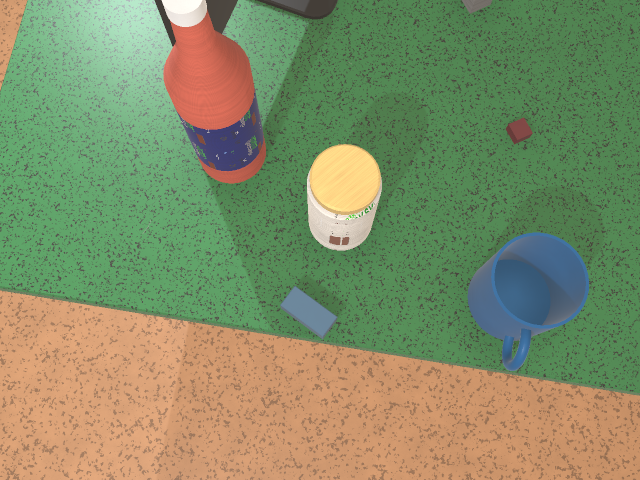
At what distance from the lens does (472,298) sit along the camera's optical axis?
0.727 m

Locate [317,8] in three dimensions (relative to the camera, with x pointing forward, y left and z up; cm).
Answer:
(82.3, 0.3, 27.2)

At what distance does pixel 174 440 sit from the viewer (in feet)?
4.691

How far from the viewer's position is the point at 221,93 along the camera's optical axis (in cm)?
58.8

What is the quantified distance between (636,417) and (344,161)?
1.116 metres

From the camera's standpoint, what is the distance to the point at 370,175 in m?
0.629

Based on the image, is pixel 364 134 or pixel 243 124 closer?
pixel 243 124

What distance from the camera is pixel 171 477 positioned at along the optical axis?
1.412 meters

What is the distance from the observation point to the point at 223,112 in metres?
0.606

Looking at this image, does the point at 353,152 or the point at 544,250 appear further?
the point at 544,250

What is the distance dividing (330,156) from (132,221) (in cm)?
26.1

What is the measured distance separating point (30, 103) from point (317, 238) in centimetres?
36.8

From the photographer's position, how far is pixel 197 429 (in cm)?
143.5

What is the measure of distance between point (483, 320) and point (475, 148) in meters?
0.200

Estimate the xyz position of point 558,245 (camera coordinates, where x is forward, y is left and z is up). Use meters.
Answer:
(0.666, -0.226, -0.005)

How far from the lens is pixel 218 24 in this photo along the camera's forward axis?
710 mm

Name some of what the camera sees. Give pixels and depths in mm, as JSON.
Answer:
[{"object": "block", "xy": [519, 130], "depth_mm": 782}, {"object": "mug", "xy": [528, 291], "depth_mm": 747}]

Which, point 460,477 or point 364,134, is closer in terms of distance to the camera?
point 364,134
